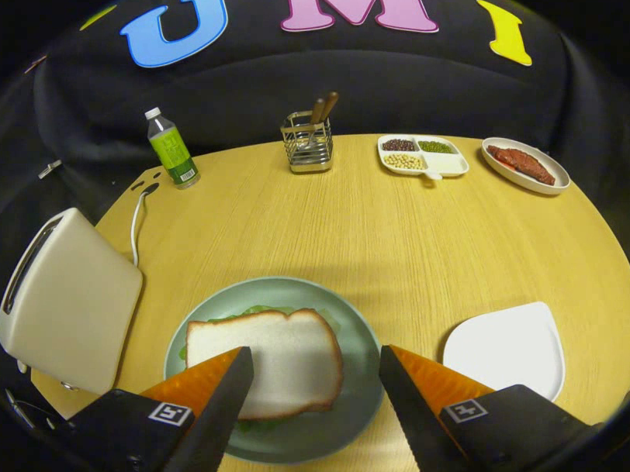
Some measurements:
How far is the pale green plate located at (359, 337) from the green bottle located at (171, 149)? 514 mm.
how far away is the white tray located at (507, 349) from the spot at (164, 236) 518 mm.
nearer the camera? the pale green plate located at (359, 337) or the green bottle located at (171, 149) The pale green plate.
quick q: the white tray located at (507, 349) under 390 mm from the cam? Yes.
